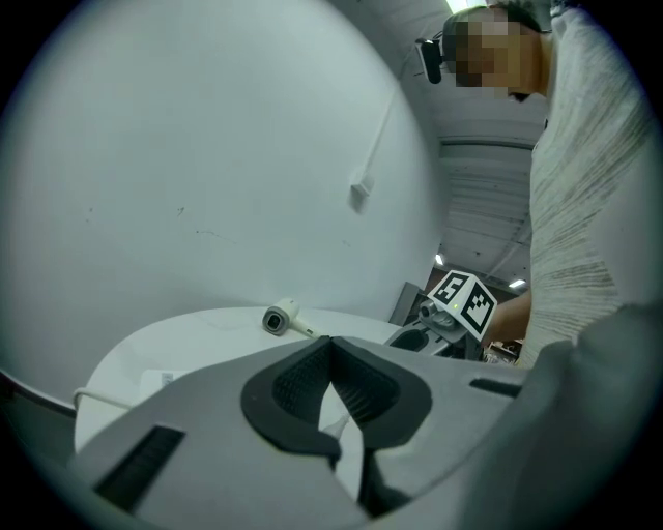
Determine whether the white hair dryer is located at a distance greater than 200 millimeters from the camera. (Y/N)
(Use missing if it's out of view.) Y
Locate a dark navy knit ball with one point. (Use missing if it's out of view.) missing
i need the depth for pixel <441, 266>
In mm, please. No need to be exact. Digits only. 3982
